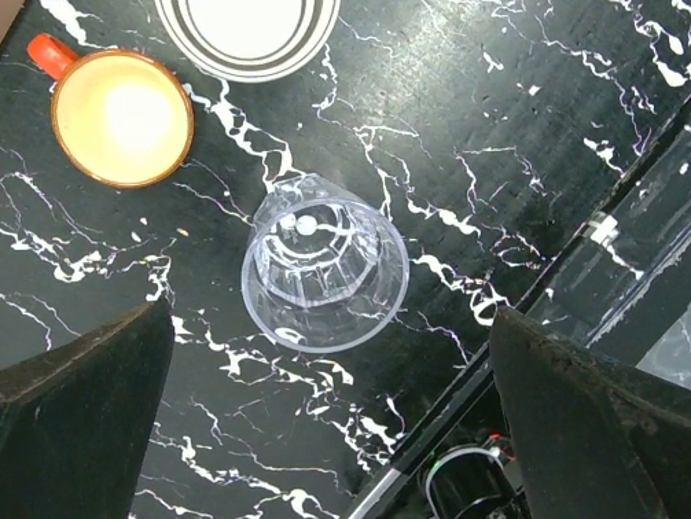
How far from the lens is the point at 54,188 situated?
1.017 ft

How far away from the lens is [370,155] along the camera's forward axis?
33.8 centimetres

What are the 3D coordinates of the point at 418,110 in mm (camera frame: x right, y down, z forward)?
(45, -92, 333)

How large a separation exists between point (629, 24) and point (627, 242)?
153mm

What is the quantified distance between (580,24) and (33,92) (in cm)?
32.5

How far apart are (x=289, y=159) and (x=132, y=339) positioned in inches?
8.83

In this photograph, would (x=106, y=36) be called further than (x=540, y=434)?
Yes

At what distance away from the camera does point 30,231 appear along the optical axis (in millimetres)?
316

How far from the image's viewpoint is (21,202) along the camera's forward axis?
30.9 cm

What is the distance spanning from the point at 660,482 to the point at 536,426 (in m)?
0.044

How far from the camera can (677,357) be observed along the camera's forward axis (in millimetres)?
454

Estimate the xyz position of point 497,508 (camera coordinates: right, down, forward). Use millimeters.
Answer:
(98, 160, 348)

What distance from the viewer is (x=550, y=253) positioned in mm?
391

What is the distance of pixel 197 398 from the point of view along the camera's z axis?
1.252 ft

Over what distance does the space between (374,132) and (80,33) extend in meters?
0.174

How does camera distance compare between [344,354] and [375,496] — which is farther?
[375,496]

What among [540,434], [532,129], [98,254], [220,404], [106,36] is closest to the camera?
[540,434]

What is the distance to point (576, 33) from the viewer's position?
333 millimetres

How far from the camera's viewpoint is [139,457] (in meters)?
0.126

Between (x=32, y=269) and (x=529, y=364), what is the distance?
1.021ft

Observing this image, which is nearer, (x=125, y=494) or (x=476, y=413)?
(x=125, y=494)

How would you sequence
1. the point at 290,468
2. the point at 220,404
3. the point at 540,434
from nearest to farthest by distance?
the point at 540,434
the point at 220,404
the point at 290,468

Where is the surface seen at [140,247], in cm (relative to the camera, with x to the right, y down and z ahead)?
(-12.8, -0.7, 33.3)
